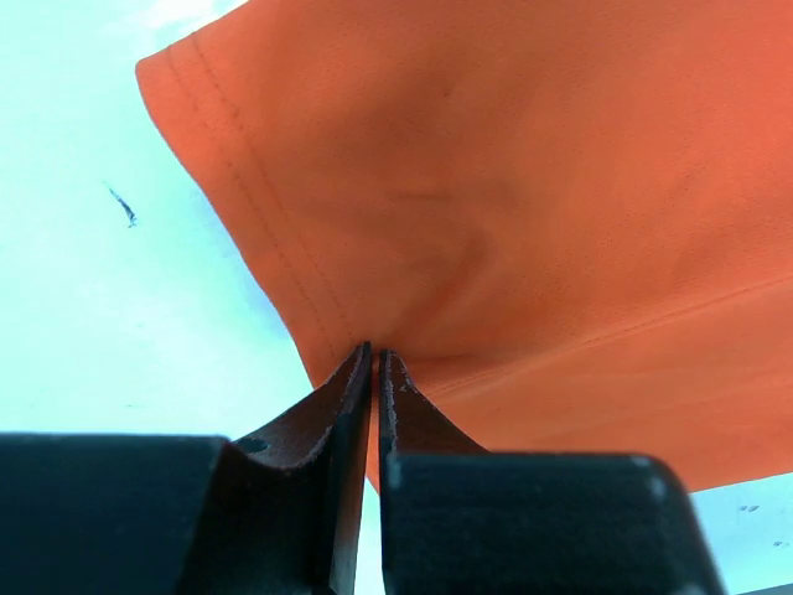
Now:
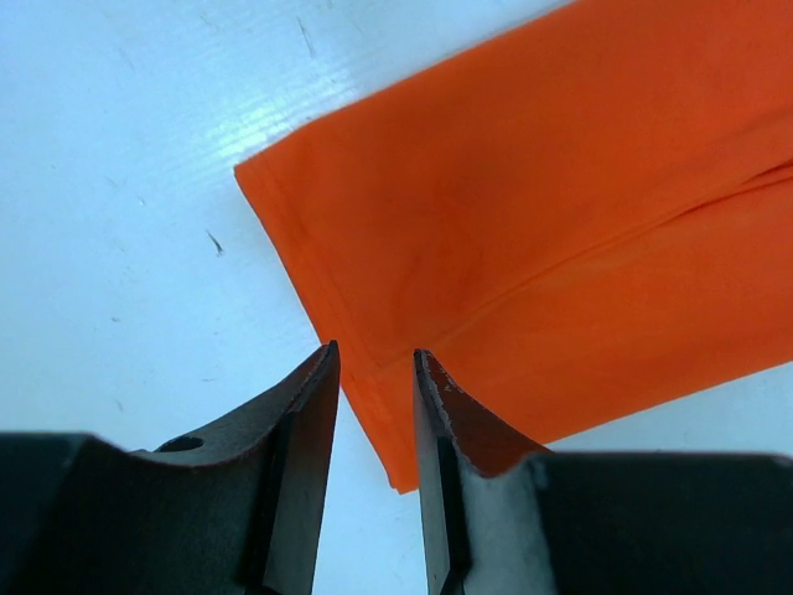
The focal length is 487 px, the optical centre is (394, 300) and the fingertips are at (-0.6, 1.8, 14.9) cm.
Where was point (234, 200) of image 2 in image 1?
[143, 126]
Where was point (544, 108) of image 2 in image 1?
out of view
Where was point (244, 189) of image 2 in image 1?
[153, 104]
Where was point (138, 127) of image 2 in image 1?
out of view
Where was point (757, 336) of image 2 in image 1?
out of view
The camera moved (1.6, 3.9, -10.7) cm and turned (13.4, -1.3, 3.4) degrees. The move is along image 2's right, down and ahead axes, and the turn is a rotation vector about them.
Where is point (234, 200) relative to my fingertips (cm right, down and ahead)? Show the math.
Match in image 1: (143, 126)
Lens distortion: small
Without the rotation = (143, 126) rotated by (-13.4, 1.3, -3.4) degrees = (163, 261)
Shift in x = 163 − 234 = -71 px
Pixels from centre = 163 − 394 = -231 px
Depth = (focal length × move right − pixels from centre × move ahead) / shift = (487 × 1.6 − (-231) × (-10.7)) / (-71) = (779.2 − 2471.7) / (-71) = -1692.5 / (-71) = 23.8 cm
Right of the camera = (x − centre x) × depth / focal length = (234 − 394) × 23.8 / 487 = -7.8 cm
Down from the camera = (y − centre y) × depth / focal length = (200 − 300) × 23.8 / 487 = -4.9 cm
From the fingertips = (right, down, depth) − fingertips = (-7.8, -4.9, 23.8) − (-0.6, 1.8, 14.9) = (-7.2, -6.7, 8.9) cm
Would the fingertips close on that exact spot? no
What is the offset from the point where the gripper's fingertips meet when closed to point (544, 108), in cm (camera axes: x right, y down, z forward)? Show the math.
Match in image 1: out of view, so can't triangulate
Depth by eye ≈ 22.5 cm
Right of the camera = (x − centre x) × depth / focal length = (544 − 394) × 22.5 / 487 = 6.9 cm
Down from the camera = (y − centre y) × depth / focal length = (108 − 300) × 22.5 / 487 = -8.9 cm
From the fingertips = (right, down, depth) − fingertips = (6.9, -8.9, 22.5) − (-0.6, 1.8, 14.9) = (7.5, -10.7, 7.6) cm
Would the fingertips close on that exact spot? no
